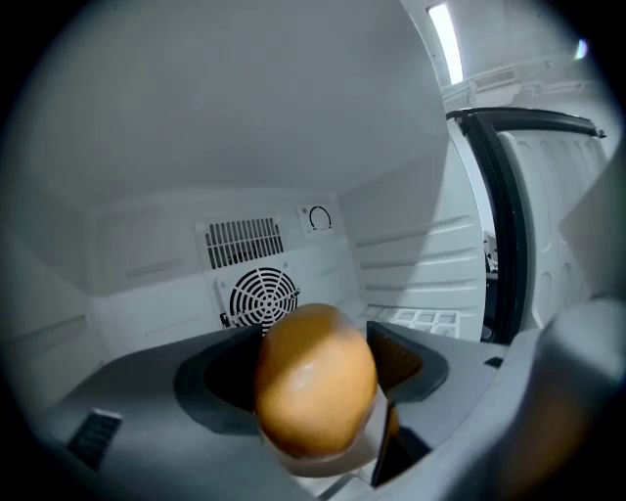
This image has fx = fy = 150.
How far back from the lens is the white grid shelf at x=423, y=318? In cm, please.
16.6 cm
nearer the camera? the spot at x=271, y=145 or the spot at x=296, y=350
The spot at x=296, y=350
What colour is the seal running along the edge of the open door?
Black
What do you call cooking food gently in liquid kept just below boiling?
Simmering
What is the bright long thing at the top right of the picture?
A ceiling light
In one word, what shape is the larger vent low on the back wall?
Round
